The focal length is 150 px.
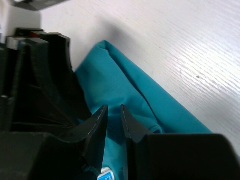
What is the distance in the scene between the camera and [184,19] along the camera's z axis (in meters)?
0.164

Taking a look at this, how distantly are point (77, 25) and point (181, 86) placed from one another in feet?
0.709

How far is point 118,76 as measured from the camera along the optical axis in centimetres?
17.3

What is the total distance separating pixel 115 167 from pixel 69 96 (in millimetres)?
103

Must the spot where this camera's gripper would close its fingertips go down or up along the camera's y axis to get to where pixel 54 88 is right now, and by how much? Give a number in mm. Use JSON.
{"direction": "up", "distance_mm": 20}

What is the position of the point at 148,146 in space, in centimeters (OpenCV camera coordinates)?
(0.6, 1.2, 3.2)

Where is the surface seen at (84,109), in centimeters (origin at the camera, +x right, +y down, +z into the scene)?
(-4.6, 2.2, 18.9)

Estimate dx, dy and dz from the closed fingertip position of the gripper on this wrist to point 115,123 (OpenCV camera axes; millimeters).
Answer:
(2, 17, 9)

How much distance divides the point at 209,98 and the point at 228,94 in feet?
0.053

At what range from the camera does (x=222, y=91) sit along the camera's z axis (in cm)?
14.1

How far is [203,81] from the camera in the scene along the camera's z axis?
0.495 ft

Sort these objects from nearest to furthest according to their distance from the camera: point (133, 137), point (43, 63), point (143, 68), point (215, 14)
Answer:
point (133, 137)
point (43, 63)
point (215, 14)
point (143, 68)

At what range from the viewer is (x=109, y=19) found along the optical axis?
0.744 feet

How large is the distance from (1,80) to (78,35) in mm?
174

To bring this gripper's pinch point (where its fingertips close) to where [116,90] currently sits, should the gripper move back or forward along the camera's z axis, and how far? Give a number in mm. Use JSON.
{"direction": "forward", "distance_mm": 19}

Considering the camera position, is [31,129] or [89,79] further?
[89,79]

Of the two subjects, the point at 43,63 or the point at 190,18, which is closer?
the point at 43,63

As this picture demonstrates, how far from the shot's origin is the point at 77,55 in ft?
0.871

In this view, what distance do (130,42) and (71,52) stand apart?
12.9cm

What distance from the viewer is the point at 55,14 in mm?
317

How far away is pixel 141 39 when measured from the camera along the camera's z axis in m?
0.194

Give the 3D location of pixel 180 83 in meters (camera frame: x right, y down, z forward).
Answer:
(0.068, -0.010, 0.164)

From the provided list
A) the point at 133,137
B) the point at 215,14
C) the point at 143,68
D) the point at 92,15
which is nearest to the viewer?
the point at 133,137

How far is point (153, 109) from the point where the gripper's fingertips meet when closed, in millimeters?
47

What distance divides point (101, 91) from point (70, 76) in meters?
0.048

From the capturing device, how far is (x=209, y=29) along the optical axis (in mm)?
150

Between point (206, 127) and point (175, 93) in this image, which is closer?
point (206, 127)
